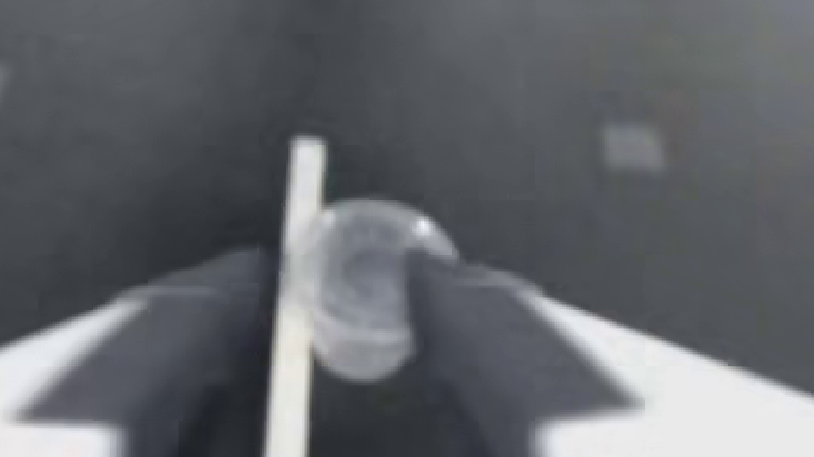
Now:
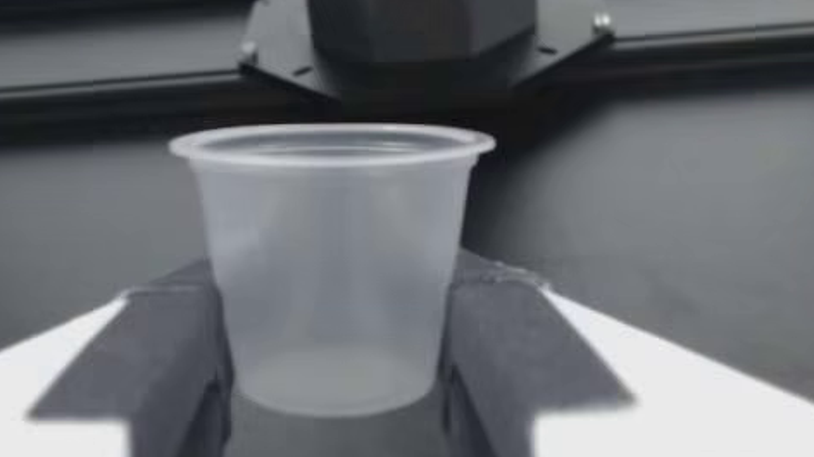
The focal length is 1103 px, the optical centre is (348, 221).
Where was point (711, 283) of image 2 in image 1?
out of view
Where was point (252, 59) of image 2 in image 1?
out of view
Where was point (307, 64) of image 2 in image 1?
out of view
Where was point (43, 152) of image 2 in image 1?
out of view
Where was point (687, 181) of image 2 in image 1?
out of view
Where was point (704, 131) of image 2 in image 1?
out of view
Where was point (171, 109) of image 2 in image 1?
out of view
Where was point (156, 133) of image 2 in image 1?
out of view
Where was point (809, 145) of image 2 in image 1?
out of view
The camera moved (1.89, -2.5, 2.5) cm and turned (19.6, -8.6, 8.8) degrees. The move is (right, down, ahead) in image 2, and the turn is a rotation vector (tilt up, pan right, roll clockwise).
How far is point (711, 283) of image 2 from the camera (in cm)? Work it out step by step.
Same point in image 1: out of view, so can't triangulate
Estimated depth ~ 42.0 cm
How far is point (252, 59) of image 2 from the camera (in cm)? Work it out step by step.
Same point in image 1: out of view, so can't triangulate
Estimated depth ~ 61.5 cm
